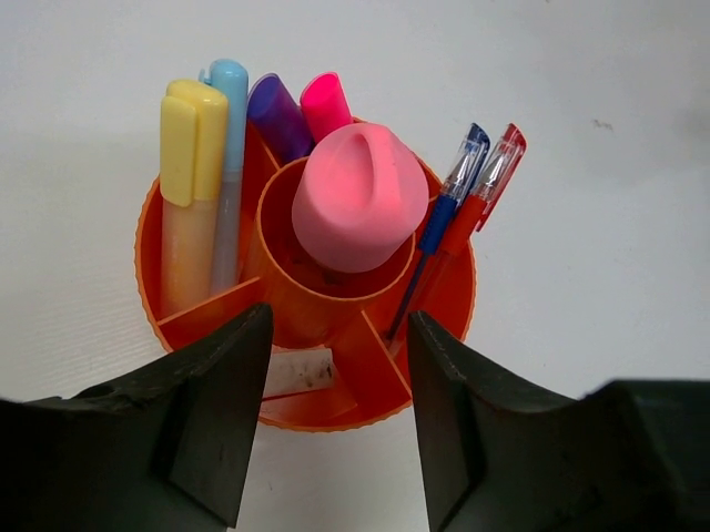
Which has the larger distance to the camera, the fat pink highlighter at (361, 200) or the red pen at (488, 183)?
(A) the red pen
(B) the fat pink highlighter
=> A
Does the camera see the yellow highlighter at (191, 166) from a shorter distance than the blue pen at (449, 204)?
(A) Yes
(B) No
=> A
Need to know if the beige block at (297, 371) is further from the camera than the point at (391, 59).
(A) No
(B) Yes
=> A
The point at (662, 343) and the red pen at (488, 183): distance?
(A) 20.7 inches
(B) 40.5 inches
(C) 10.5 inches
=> C
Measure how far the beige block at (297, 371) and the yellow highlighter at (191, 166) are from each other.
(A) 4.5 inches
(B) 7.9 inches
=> A
